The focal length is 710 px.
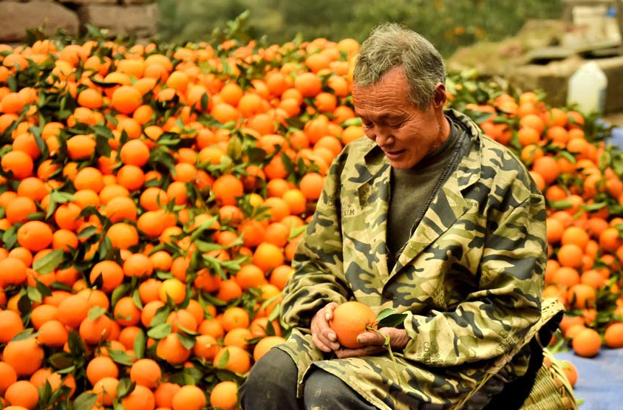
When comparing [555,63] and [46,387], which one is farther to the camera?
[555,63]

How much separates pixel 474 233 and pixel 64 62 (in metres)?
2.27

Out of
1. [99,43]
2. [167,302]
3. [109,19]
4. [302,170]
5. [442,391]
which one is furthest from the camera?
[109,19]

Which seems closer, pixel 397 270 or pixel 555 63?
pixel 397 270

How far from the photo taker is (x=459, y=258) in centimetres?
181

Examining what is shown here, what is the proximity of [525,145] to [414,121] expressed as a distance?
1.80 metres

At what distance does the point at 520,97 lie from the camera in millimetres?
3658

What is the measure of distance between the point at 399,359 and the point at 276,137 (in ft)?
5.20

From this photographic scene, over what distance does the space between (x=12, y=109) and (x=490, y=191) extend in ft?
7.29

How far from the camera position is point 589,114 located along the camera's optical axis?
3696mm

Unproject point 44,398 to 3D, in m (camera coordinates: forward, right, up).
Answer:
(2.33, -0.88, -0.64)

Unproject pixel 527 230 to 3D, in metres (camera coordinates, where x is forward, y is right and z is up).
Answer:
(1.80, 0.55, -0.07)

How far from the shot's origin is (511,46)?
7.99 metres

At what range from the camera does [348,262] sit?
1.98 meters

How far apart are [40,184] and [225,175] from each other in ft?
2.40

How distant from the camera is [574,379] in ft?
8.72

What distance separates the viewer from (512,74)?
19.9 feet

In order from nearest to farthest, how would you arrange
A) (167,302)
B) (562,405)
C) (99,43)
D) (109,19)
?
1. (562,405)
2. (167,302)
3. (99,43)
4. (109,19)

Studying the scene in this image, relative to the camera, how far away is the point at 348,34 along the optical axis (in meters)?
8.01

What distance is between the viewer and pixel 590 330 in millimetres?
2913

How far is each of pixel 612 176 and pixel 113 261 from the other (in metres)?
2.33

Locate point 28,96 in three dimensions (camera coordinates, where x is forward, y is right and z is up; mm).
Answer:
(3124, -1251, 480)

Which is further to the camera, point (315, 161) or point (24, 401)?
point (315, 161)
